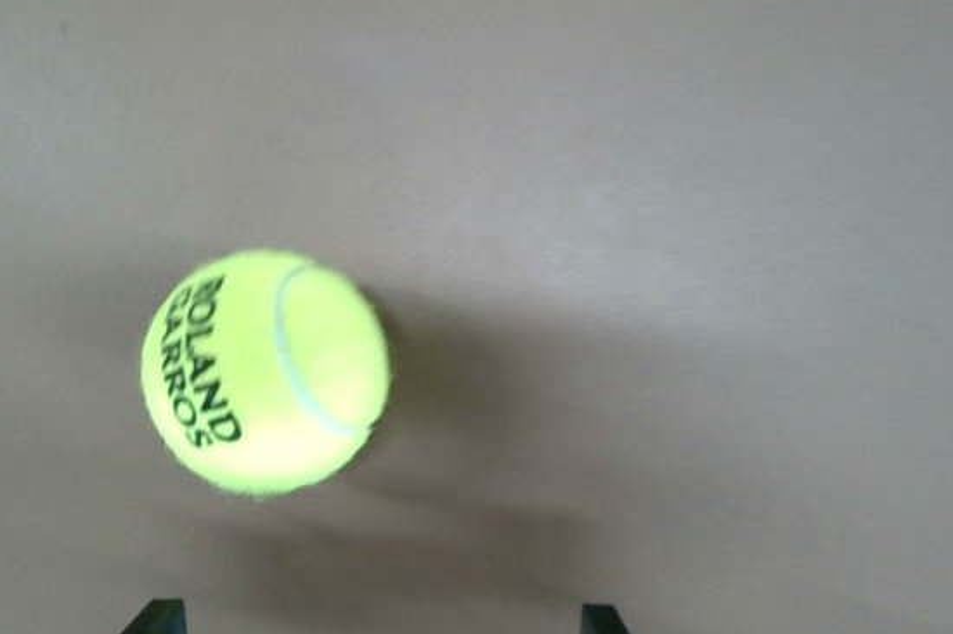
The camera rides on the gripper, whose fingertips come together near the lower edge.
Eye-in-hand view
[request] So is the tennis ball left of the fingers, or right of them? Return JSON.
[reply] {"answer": "left"}
